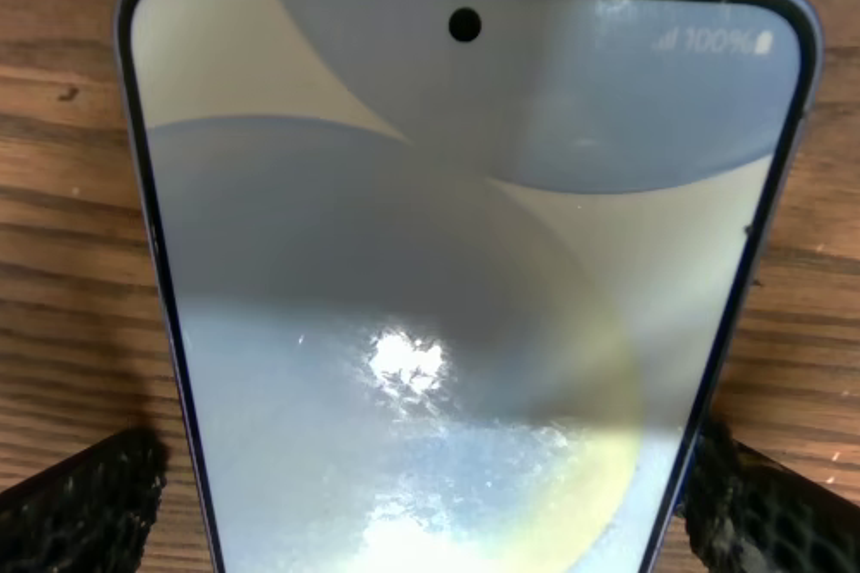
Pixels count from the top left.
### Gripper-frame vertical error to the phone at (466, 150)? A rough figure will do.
up by 5 cm

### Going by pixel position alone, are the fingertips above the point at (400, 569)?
yes

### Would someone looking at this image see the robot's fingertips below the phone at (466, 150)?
yes

